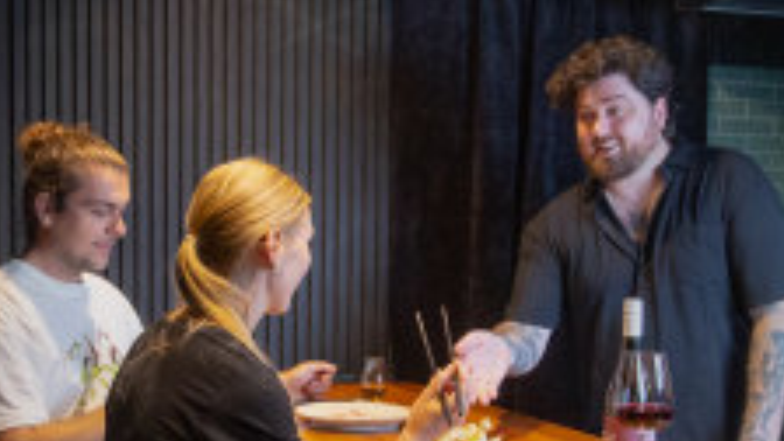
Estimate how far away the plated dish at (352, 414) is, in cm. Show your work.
Edge pixels: (296, 415), (407, 415)
Actual span ~ 28.1 cm
Span in the image = 407 - 296 = 111 px
Focal length ~ 1120 px
Depth = focal length * actual span / span in the image = 1120 * 28.1 / 111 = 283.5 cm
